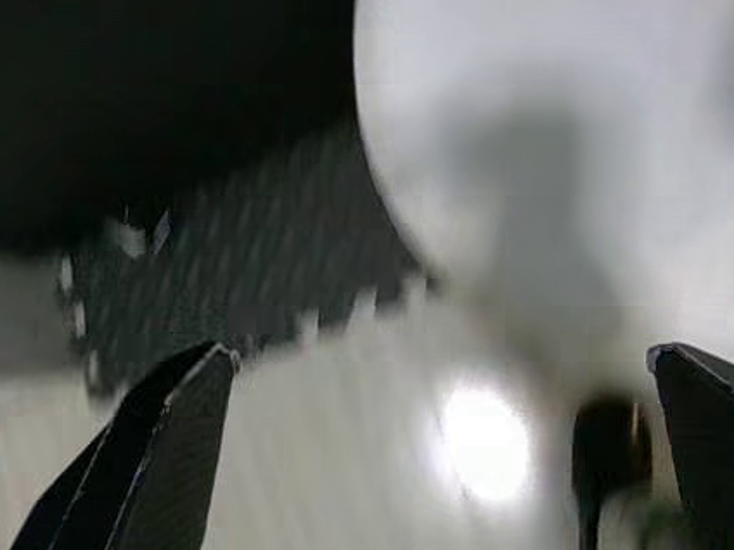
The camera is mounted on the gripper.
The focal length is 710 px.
Is the gap between the camera and the spot at (553,445) smaller than 0.3 meters? Yes or no? no
Give me the depth of the spot at (463,12). 0.333 meters
Give the depth of the spot at (329,471) relative to the camera. 0.765 meters
From where this photo was taken, how far away is the spot at (277,493)? 0.777 meters
Give the depth of the spot at (125,279) relative to the camera. 0.816 meters
Distance of the spot at (281,303) relative to the spot at (144,312)? 0.163 meters
What is the true 3D distance from the spot at (277,493) to the spot at (463,12)? 0.591 meters
